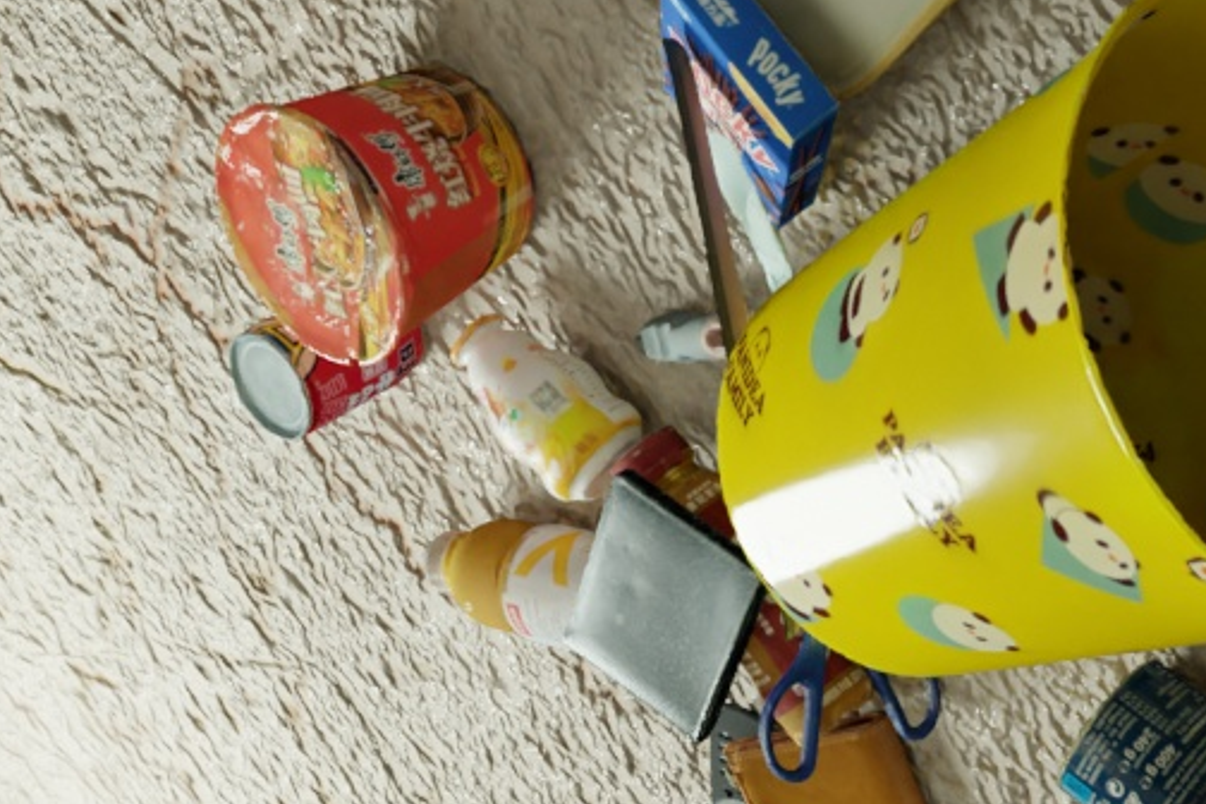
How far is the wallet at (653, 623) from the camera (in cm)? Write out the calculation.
Opposite edges: (625, 474), (699, 740)
True size ~ 14.0 cm
Apparent size = sqrt((699 - 625)**2 + (740 - 474)**2) = 276 px
Focal length ~ 2200 px
Distance from the camera = focal length * true size / apparent size = 2200 * 14.0 / 276 = 111.6 cm
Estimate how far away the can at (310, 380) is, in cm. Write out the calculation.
Opposite edges: (225, 349), (421, 359)
True size ~ 11.0 cm
Apparent size = sqrt((421 - 225)**2 + (359 - 349)**2) = 196 px
Distance from the camera = focal length * true size / apparent size = 2200 * 11.0 / 196 = 123.5 cm
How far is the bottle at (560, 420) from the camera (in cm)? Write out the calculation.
Opposite edges: (460, 332), (613, 474)
True size ~ 11.0 cm
Apparent size = sqrt((613 - 460)**2 + (474 - 332)**2) = 209 px
Distance from the camera = focal length * true size / apparent size = 2200 * 11.0 / 209 = 115.8 cm
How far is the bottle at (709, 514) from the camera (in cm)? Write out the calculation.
Opposite edges: (636, 443), (841, 723)
True size ~ 17.9 cm
Apparent size = sqrt((841 - 636)**2 + (723 - 443)**2) = 347 px
Distance from the camera = focal length * true size / apparent size = 2200 * 17.9 / 347 = 113.5 cm
